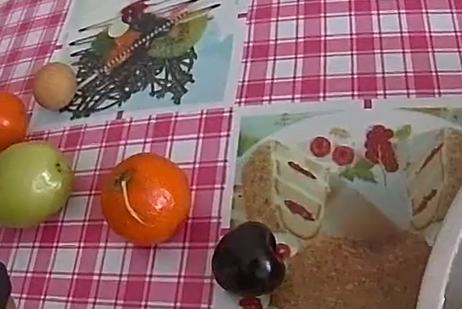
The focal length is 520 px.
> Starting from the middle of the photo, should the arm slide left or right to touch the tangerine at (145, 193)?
Left.
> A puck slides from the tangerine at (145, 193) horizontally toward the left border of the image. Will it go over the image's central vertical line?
No.
